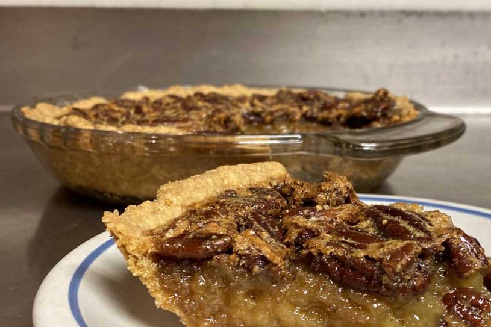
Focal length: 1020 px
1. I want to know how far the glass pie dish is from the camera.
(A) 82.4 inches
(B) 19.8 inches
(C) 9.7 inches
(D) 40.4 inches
B
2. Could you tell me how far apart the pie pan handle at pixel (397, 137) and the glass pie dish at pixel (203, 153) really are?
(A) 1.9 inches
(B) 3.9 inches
B
